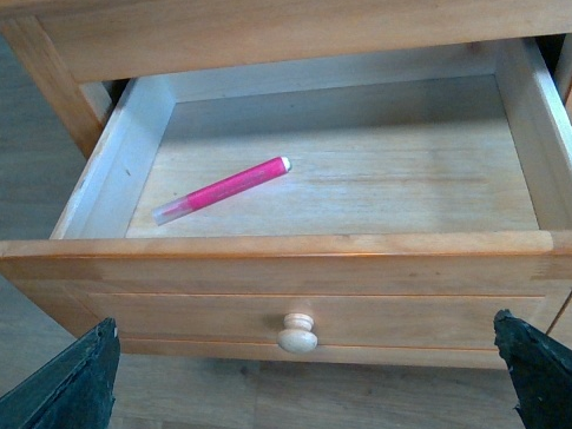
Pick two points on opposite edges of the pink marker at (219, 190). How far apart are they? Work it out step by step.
True size ≈ 12.9 cm
Edges: (155, 217), (289, 162)
Size in pixels = √((289 − 155)² + (217 − 162)²) = 145 px
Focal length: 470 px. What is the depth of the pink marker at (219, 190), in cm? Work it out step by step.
Distance = focal length × true size ÷ size in pixels = 470 × 12.9 ÷ 145 = 41.8 cm
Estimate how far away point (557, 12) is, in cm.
29.4
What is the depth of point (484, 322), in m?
0.28
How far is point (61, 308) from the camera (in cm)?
32.9
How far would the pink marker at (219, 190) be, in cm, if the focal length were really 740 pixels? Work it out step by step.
Distance = focal length × true size ÷ size in pixels = 740 × 12.9 ÷ 145 = 65.8 cm
